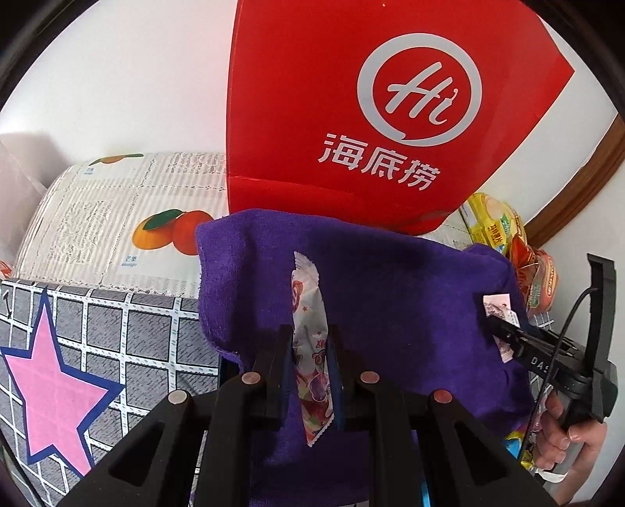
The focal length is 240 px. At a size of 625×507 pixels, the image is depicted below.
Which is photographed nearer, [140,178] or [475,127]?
[475,127]

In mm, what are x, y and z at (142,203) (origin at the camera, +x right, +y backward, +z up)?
(-167, -193, 68)

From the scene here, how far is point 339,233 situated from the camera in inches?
7.39

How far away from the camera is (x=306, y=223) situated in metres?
0.18

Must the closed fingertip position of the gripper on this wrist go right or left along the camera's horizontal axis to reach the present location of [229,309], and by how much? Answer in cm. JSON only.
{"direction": "left", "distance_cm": 4.7}

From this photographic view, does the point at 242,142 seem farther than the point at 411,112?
Yes

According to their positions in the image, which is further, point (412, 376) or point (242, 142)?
point (412, 376)

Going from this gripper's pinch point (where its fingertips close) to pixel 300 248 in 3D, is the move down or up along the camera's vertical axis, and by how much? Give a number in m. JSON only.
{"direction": "up", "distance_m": 0.052}

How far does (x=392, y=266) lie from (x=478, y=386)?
16.8cm

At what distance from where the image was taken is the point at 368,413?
6.4 centimetres

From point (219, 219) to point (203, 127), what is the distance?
0.14 m

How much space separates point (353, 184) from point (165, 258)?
0.17 m

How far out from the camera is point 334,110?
0.12 metres

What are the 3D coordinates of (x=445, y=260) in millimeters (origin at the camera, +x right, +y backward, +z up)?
(139, -217, 10)

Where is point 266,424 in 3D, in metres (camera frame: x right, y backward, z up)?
(-0.013, -0.062, -0.047)

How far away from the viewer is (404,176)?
16.7 centimetres

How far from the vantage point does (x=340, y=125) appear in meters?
0.13

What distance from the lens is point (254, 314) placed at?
164 mm

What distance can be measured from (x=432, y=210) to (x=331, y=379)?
19.0 centimetres

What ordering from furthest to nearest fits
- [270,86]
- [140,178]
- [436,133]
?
[140,178]
[436,133]
[270,86]

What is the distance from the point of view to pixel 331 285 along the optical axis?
0.19 m

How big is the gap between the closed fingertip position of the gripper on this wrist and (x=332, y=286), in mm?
68

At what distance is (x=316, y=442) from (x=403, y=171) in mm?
209

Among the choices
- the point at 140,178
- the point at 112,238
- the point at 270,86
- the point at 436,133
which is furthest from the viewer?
the point at 140,178

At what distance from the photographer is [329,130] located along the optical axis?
0.14 m

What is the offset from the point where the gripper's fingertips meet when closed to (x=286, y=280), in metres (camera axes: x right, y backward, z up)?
(-0.017, -0.052, 0.028)

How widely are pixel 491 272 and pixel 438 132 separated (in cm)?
19.9
